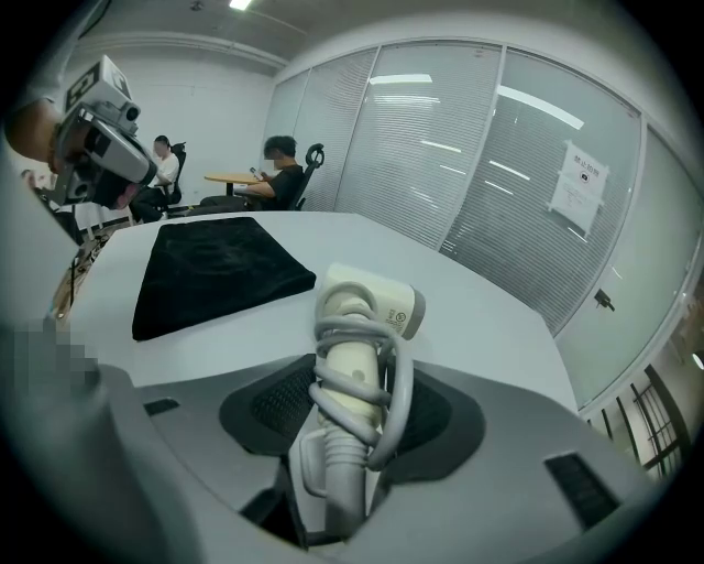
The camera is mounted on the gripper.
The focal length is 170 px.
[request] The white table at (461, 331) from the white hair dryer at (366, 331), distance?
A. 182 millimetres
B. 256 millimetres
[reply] B
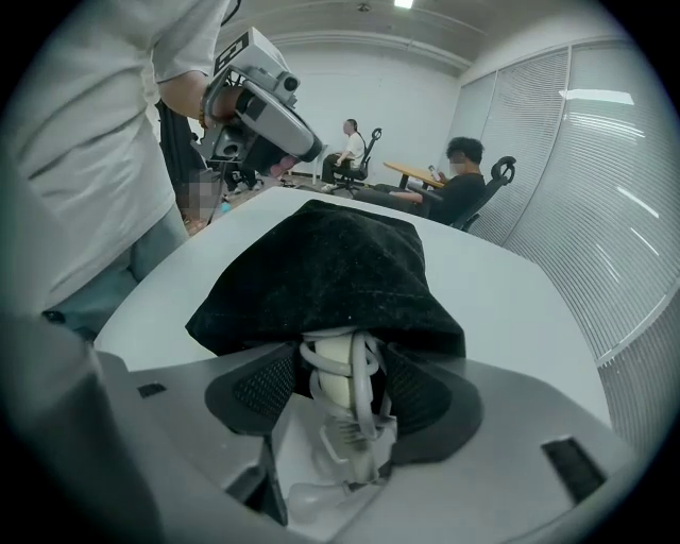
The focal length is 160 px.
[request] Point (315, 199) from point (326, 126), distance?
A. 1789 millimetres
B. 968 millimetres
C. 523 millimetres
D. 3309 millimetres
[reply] D
